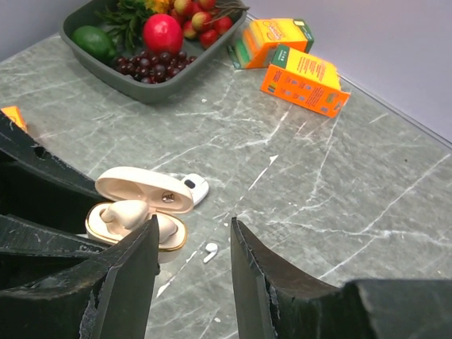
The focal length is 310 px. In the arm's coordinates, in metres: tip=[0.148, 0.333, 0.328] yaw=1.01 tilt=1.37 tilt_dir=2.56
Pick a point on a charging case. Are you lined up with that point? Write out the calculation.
Charging case: pixel (169, 198)
Spot straight below the gripper: (189, 243)
Error right in the image ≈ -0.012 m
Error up in the image ≈ 0.023 m
Image right, in the arm's axes = (cos(yaw), sin(yaw)) = (cos(1.01), sin(1.01)) = (0.532, 0.847)
Image up, in the arm's axes = (-sin(yaw), cos(yaw)) = (-0.847, 0.532)
Move = error right * image right + error up * image up = -0.012 * (0.532, 0.847) + 0.023 * (-0.847, 0.532) = (-0.026, 0.002) m
New position = tip + move = (0.148, 0.333) + (-0.026, 0.002) = (0.122, 0.335) m
Distance to move = sqrt((-0.026)^2 + 0.002^2) = 0.026 m
Lined up (within 0.02 m)? 0.026 >= 0.02, so no
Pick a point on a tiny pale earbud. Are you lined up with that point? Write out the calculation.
Tiny pale earbud: pixel (128, 213)
Spot straight below the gripper: (189, 243)
Error right in the image ≈ -0.032 m
Error up in the image ≈ 0.007 m
Image right, in the arm's axes = (cos(yaw), sin(yaw)) = (cos(1.01), sin(1.01)) = (0.532, 0.847)
Image up, in the arm's axes = (-sin(yaw), cos(yaw)) = (-0.847, 0.532)
Move = error right * image right + error up * image up = -0.032 * (0.532, 0.847) + 0.007 * (-0.847, 0.532) = (-0.023, -0.023) m
New position = tip + move = (0.148, 0.333) + (-0.023, -0.023) = (0.125, 0.310) m
Distance to move = sqrt((-0.023)^2 + (-0.023)^2) = 0.033 m
Lined up (within 0.02 m)? 0.033 >= 0.02, so no
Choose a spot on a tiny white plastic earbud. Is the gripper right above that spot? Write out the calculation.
Tiny white plastic earbud: pixel (211, 248)
Spot straight below the gripper: (189, 243)
Error right in the image ≈ 0.051 m
Error up in the image ≈ 0.090 m
Image right, in the arm's axes = (cos(yaw), sin(yaw)) = (cos(1.01), sin(1.01)) = (0.532, 0.847)
Image up, in the arm's axes = (-sin(yaw), cos(yaw)) = (-0.847, 0.532)
Move = error right * image right + error up * image up = 0.051 * (0.532, 0.847) + 0.090 * (-0.847, 0.532) = (-0.049, 0.091) m
New position = tip + move = (0.148, 0.333) + (-0.049, 0.091) = (0.099, 0.424) m
Distance to move = sqrt((-0.049)^2 + 0.091^2) = 0.103 m
Lined up (within 0.02 m)? 0.103 >= 0.02, so no
